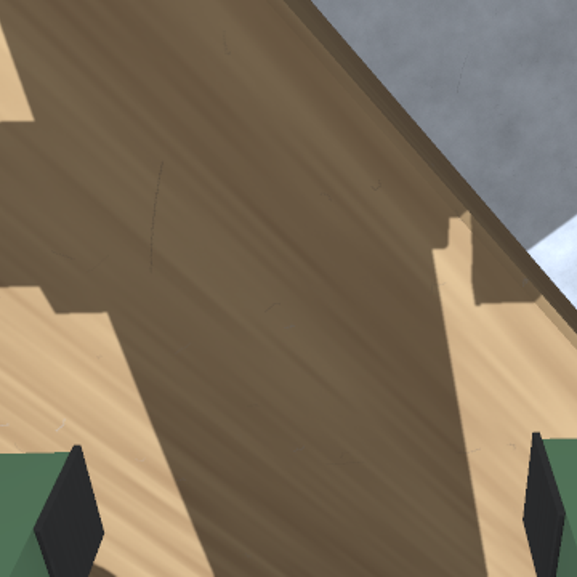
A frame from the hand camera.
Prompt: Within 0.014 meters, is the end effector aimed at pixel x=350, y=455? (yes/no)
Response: No.

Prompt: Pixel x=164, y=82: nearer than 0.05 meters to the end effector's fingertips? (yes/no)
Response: No.

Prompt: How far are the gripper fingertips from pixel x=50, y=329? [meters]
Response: Around 0.074 meters.

